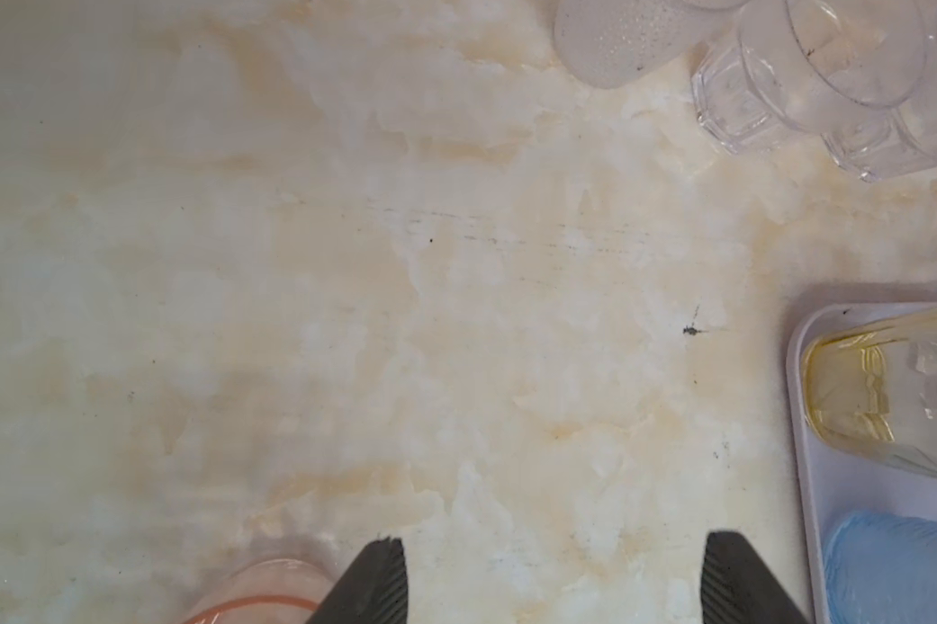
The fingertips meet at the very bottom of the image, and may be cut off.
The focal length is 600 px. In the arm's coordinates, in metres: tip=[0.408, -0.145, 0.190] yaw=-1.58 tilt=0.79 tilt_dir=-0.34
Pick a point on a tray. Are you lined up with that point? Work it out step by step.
Tray: at (842, 483)
Spot straight below the gripper: (414, 471)
Gap right in the image ≈ 0.227 m
Gap up in the image ≈ -0.013 m
Image right, in the arm's axes = (cos(yaw), sin(yaw)) = (cos(-1.58), sin(-1.58)) = (-0.009, -1.000)
Image up, in the arm's axes = (-sin(yaw), cos(yaw)) = (1.000, -0.009)
Move = gap right * image right + gap up * image up = 0.227 * (-0.009, -1.000) + (-0.013) * (1.000, -0.009) = (-0.015, -0.227) m
New position = tip + move = (0.408, -0.145) + (-0.015, -0.227) = (0.393, -0.372) m
Length of the move = sqrt((-0.015)^2 + (-0.227)^2) = 0.227 m
Lined up (within 0.02 m)? 0.227 >= 0.02, so no
